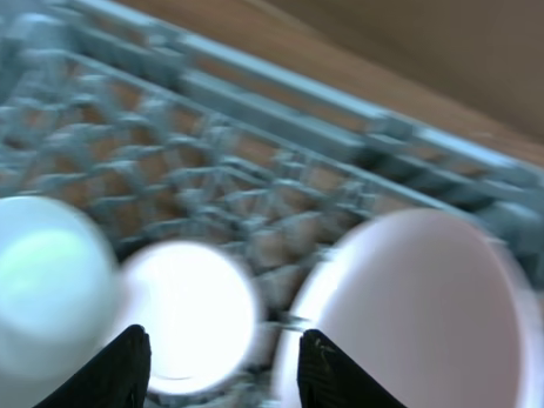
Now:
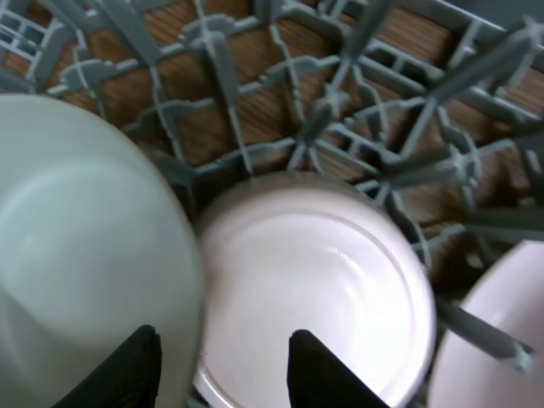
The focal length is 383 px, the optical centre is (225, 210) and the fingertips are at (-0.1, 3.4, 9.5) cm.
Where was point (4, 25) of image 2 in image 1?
out of view
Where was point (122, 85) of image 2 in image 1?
[74, 188]
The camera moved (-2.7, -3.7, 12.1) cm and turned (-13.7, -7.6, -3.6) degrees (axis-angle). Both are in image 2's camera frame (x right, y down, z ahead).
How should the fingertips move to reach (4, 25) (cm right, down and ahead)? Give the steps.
Same point in image 1: out of view, so can't triangulate
Estimated depth ≈ 23.6 cm
Right of the camera ≈ -13.8 cm
Down from the camera ≈ -11.5 cm
From the fingertips = (right, down, depth) - fingertips = (-13.8, -11.5, 23.6) - (-0.1, 3.4, 9.5) = (-13.7, -14.9, 14.1) cm
Would closing now pinch that exact spot? no
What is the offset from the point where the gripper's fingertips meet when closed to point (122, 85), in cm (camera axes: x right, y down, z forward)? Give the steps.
Same point in image 1: (74, 188)
Lens distortion: small
Without the rotation = (74, 188) rotated by (13.7, 7.6, 3.6) degrees = (129, 88)
Disparity in x = 129 - 122 = 7 px, too small to triangulate
Estimated depth ≈ 23.9 cm
Right of the camera = (x - centre x) * depth / focal length = (122 - 225) * 23.9 / 383 = -6.4 cm
Down from the camera = (y - centre y) * depth / focal length = (85 - 210) * 23.9 / 383 = -7.8 cm
From the fingertips = (right, down, depth) - fingertips = (-6.4, -7.8, 23.9) - (-0.1, 3.4, 9.5) = (-6.3, -11.2, 14.4) cm
Would closing now pinch that exact spot? no
